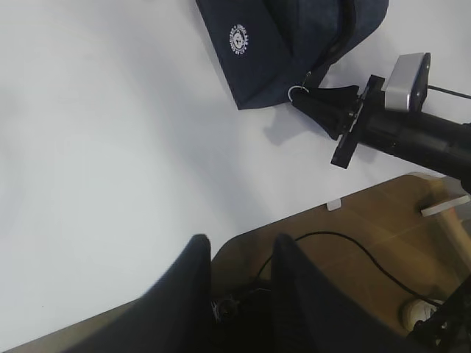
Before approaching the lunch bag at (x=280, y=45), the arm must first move 5 centimetres right and 5 centimetres up.
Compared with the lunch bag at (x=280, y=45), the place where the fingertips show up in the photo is lower.
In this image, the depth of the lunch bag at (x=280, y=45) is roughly 40 centimetres.
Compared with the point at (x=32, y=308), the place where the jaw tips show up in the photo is higher.
